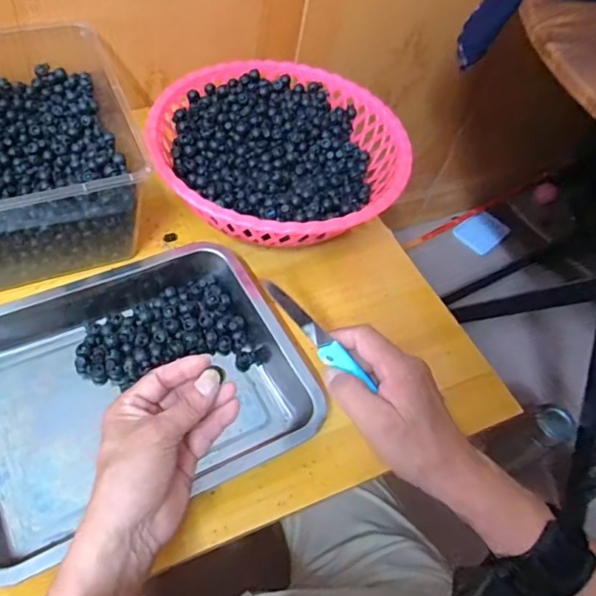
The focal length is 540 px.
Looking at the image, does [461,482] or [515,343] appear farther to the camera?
[515,343]

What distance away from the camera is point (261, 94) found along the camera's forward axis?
2.276ft

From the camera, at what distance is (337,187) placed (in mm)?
650

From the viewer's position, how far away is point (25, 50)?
62.0 cm

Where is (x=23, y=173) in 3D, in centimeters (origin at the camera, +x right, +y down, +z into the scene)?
(-32.7, -14.7, 59.9)

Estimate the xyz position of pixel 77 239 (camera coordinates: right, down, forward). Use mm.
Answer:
(-231, -61, 536)

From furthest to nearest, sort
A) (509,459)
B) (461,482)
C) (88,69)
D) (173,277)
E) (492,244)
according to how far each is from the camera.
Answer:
1. (492,244)
2. (509,459)
3. (88,69)
4. (173,277)
5. (461,482)

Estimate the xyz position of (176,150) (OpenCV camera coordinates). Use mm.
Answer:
(-151, -180, 637)

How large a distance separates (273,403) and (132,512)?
8.25 inches

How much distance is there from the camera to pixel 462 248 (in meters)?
1.401

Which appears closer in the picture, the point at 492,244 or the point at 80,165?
the point at 80,165

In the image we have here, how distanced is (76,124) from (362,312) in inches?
16.21

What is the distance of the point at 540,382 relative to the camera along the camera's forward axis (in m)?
1.212

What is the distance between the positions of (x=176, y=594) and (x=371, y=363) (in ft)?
2.057

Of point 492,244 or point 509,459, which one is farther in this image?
point 492,244

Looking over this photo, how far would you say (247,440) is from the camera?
0.516m

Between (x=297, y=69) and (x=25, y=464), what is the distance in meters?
0.574

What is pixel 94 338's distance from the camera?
1.736ft

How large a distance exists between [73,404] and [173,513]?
7.33 inches

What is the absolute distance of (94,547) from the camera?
33.4cm

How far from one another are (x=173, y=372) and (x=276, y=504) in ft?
0.549

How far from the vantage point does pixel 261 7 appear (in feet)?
2.400

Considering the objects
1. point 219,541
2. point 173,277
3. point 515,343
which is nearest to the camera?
point 219,541
